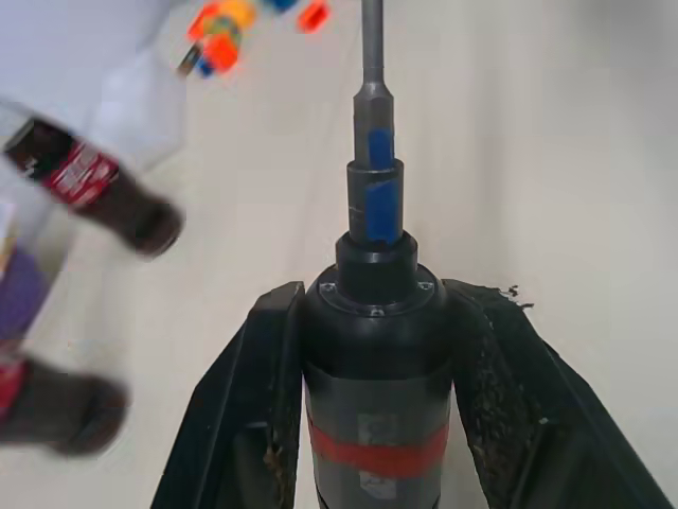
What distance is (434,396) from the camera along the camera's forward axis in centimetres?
8.3

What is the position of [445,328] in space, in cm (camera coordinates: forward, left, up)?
(8.1, -2.1, -1.4)

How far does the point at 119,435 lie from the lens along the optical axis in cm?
28.9

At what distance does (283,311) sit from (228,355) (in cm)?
1.5

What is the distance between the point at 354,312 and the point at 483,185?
9.06 inches

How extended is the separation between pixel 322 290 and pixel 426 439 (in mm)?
38

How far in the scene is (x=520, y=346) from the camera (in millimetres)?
67

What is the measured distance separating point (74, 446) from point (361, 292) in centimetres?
30.4

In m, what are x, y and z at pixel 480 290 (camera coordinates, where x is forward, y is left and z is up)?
(0.085, -0.029, -0.007)

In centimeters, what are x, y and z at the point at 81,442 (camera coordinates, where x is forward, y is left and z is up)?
(28.4, 17.7, -12.7)

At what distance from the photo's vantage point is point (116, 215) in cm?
35.0

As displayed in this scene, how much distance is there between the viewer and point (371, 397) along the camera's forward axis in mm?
80

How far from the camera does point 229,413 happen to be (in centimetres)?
6.1

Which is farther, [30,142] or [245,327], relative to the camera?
[30,142]

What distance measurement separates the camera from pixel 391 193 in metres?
0.076

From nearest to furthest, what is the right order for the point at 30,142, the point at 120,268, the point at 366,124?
1. the point at 366,124
2. the point at 30,142
3. the point at 120,268

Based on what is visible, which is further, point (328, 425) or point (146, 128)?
point (146, 128)

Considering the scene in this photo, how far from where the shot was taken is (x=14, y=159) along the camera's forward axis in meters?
0.297

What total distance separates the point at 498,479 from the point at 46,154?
0.350 m

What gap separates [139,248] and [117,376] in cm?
12.3

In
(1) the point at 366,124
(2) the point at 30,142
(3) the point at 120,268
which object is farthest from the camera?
(3) the point at 120,268

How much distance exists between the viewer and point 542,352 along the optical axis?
6.5 cm
